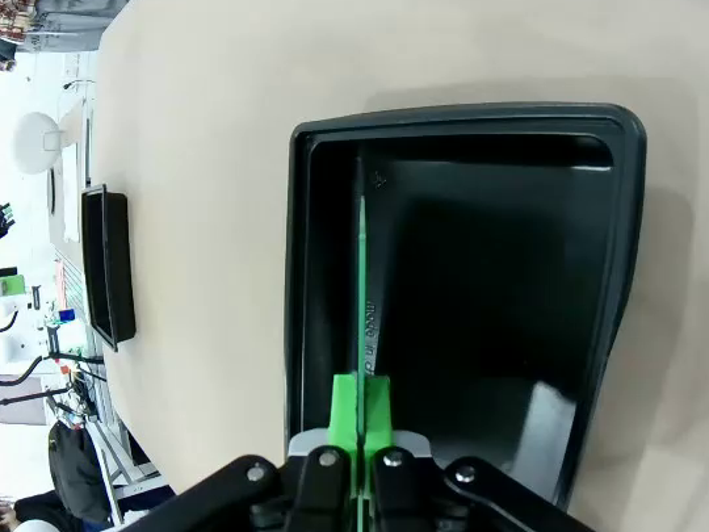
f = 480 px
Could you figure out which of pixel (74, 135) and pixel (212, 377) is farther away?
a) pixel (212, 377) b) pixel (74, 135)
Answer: b)
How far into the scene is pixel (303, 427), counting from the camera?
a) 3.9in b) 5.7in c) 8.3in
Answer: c)
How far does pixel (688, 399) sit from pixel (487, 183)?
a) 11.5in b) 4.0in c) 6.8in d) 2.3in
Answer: b)
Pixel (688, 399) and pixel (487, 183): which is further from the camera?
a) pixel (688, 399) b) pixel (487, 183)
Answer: b)
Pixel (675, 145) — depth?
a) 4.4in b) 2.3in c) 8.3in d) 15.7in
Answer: a)
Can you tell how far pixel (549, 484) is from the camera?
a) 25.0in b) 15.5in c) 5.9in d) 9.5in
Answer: c)
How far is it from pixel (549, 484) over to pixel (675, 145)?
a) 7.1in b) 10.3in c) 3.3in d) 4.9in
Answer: d)
